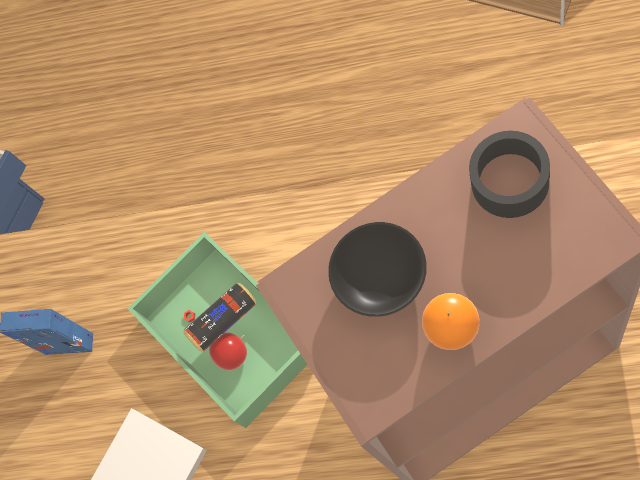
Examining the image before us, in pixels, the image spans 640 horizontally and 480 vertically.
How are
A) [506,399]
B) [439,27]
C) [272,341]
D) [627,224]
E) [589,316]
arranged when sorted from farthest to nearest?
[439,27] → [272,341] → [506,399] → [589,316] → [627,224]

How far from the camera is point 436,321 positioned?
1.152 metres

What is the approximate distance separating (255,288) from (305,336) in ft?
2.103

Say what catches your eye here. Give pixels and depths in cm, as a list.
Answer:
- box [46,331]: 175.1 cm
- can [219,317]: 176.1 cm

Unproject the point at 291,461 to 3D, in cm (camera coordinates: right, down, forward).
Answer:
(-5.0, 39.0, 175.5)

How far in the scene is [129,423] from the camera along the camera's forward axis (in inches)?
71.37

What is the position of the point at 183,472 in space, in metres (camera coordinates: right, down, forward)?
(-0.241, 0.411, 1.763)

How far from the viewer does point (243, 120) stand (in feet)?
9.738

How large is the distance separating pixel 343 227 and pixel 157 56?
198.3 centimetres

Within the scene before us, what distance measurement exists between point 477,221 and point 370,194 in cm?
65.8

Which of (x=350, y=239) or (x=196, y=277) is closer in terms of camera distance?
(x=350, y=239)

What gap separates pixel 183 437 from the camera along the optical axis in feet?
5.855

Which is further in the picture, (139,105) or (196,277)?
(139,105)

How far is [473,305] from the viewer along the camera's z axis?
1169 millimetres

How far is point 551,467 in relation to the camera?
5.460ft

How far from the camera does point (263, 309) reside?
1.856 metres

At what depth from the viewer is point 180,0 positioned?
3156 mm

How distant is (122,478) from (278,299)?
69.4 cm
